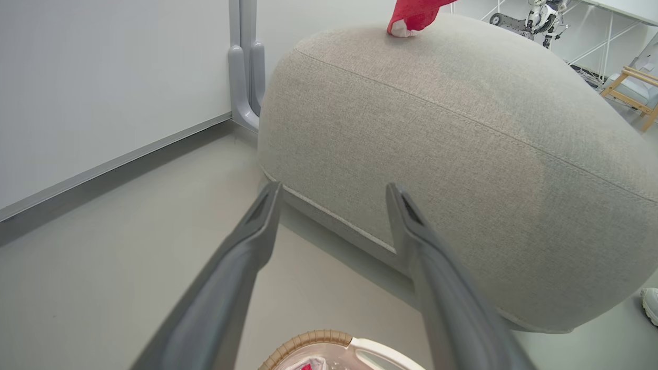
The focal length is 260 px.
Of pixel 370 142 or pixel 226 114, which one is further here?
pixel 226 114

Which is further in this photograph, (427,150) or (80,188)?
(80,188)

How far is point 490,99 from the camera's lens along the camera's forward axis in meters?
0.29

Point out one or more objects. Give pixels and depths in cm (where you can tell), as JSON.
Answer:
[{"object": "white shoe", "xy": [654, 307]}, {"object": "seat", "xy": [438, 127], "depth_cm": 28.6}]

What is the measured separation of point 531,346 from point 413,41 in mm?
547

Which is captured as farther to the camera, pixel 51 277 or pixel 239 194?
pixel 239 194

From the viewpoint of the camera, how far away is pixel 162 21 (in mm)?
409

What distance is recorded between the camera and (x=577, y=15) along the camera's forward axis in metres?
2.74

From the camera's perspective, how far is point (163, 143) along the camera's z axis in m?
0.53

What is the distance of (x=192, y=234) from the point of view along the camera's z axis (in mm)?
463

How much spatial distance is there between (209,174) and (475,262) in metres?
0.54

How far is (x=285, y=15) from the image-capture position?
63.9 centimetres

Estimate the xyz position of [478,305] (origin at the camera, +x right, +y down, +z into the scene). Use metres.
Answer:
(0.035, 0.028, 0.060)

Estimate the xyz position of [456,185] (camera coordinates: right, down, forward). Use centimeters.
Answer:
(14.5, 0.1, 29.1)

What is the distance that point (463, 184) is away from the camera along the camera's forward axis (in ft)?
0.94

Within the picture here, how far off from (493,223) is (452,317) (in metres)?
0.28

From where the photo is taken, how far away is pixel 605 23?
2624 millimetres

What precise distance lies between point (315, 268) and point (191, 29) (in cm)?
49.7
